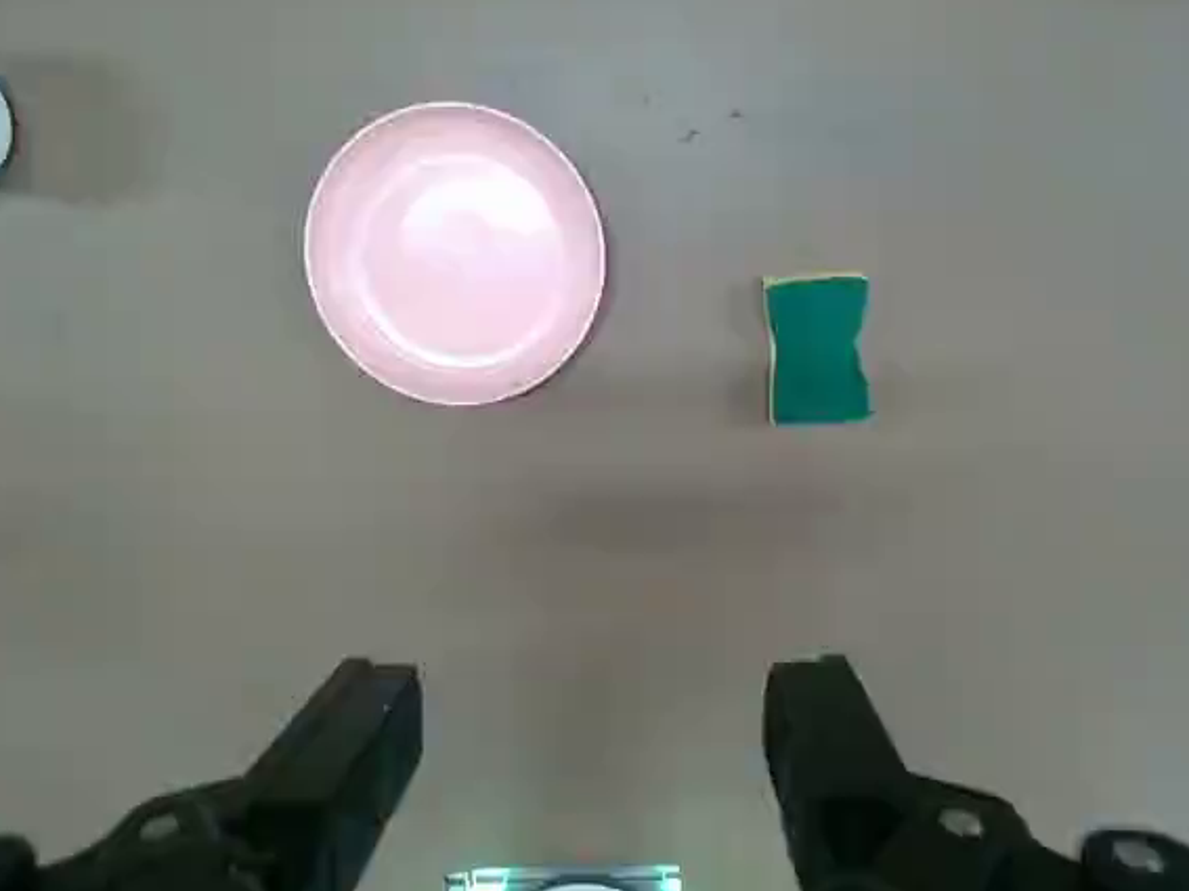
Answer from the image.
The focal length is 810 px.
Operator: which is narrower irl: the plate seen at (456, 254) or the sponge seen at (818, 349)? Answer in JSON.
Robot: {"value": "sponge"}
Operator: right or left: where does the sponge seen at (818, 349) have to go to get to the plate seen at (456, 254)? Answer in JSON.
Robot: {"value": "left"}
